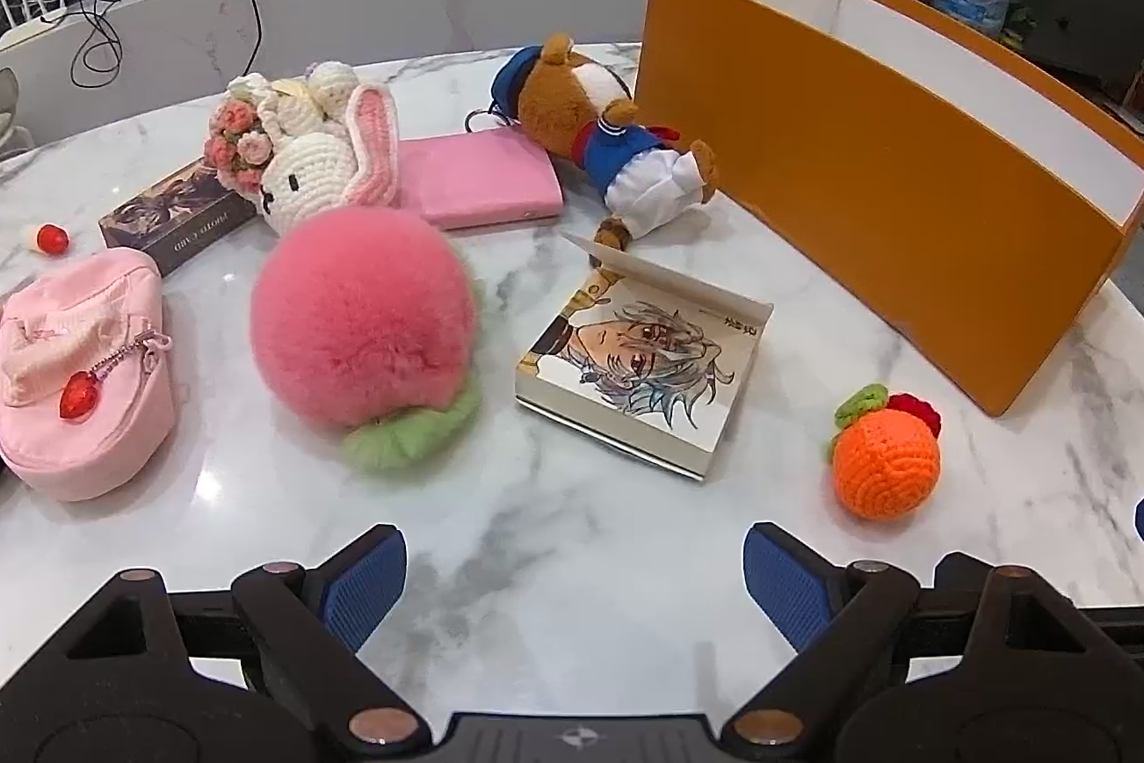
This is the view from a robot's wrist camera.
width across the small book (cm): 8
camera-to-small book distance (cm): 25
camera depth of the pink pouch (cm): 20
